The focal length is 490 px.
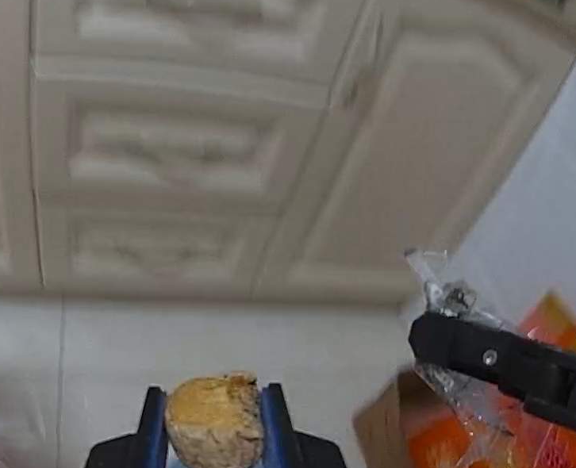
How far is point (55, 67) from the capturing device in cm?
54.3

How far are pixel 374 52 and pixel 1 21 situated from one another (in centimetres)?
48.7

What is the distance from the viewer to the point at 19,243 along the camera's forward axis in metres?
0.74

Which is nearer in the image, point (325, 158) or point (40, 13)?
point (40, 13)

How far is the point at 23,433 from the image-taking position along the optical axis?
2.282 feet

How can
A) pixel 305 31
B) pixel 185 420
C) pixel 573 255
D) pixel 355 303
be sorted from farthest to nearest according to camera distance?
pixel 355 303 → pixel 573 255 → pixel 305 31 → pixel 185 420

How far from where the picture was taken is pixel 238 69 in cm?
61.9

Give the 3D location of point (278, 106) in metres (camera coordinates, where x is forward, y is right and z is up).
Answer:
(0.675, -0.010, 0.179)

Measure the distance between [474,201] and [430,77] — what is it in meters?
0.33

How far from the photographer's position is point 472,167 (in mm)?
851

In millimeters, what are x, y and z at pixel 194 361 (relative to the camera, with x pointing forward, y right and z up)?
(923, -180, -249)

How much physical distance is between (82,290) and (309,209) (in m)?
0.45

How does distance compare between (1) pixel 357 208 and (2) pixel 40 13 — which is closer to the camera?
(2) pixel 40 13

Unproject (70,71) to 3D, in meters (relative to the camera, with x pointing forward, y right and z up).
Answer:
(0.555, -0.268, 0.213)

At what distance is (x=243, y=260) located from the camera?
899mm

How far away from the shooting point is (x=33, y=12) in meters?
0.48

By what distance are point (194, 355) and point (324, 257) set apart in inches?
12.59

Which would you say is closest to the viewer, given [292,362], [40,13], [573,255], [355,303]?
[40,13]

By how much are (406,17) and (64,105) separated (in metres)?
0.47

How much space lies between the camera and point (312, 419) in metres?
0.92

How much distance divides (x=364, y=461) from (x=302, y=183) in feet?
1.79

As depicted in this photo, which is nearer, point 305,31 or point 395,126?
point 305,31

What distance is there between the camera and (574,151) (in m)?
0.73
